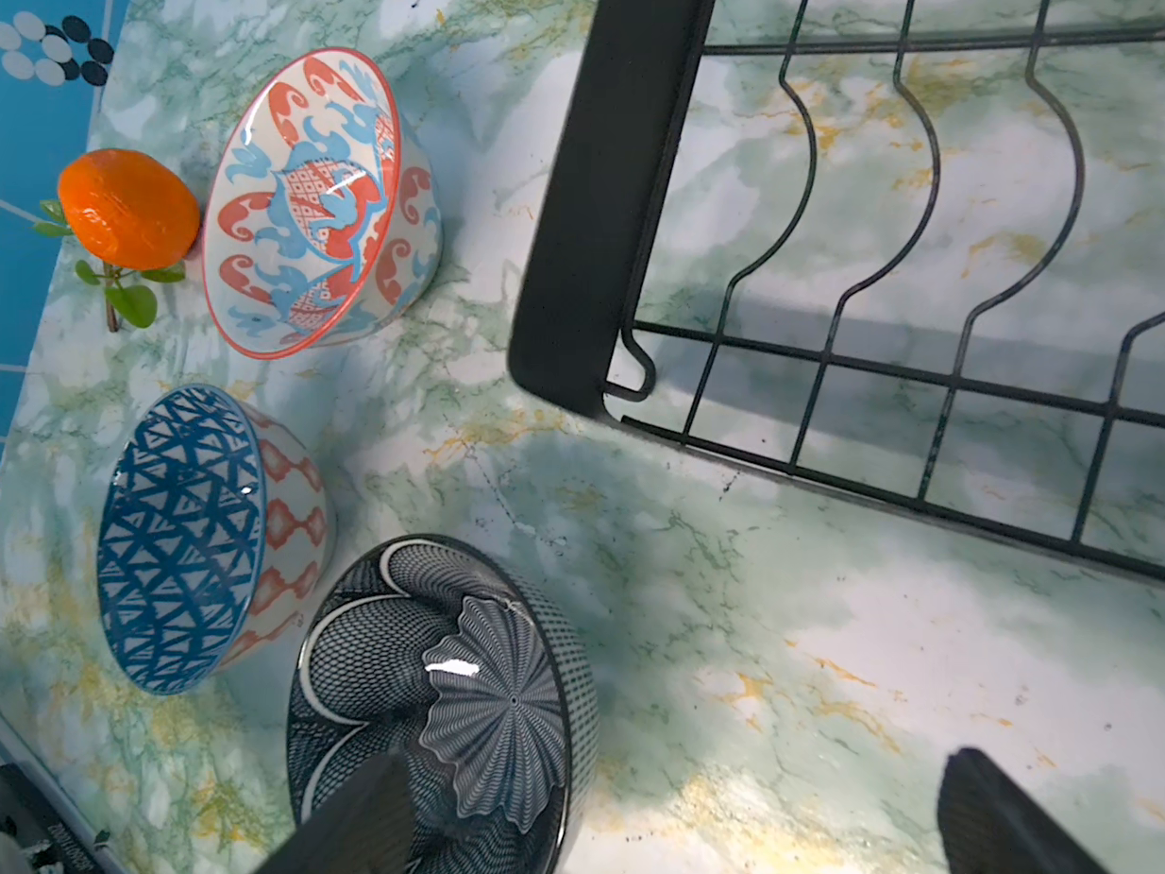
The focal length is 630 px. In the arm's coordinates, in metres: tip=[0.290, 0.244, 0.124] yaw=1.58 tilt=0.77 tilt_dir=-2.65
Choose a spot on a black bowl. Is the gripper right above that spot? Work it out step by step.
Black bowl: pixel (463, 733)
Where the gripper would land: (808, 673)
Offset right in the picture ≈ -0.123 m
Offset up in the picture ≈ -0.027 m
Picture right, in the arm's axes = (cos(yaw), sin(yaw)) = (cos(1.58), sin(1.58)) = (-0.009, 1.000)
Picture up, in the arm's axes = (-sin(yaw), cos(yaw)) = (-1.000, -0.009)
Move = offset right × picture right + offset up × picture up = -0.123 × (-0.009, 1.000) + (-0.027) × (-1.000, -0.009) = (0.028, -0.123) m
New position = tip + move = (0.290, 0.244) + (0.028, -0.123) = (0.318, 0.121) m
Length of the move = √(0.028² + (-0.123)²) = 0.126 m
Lined up (within 0.02 m)? 0.126 ≥ 0.02, so no
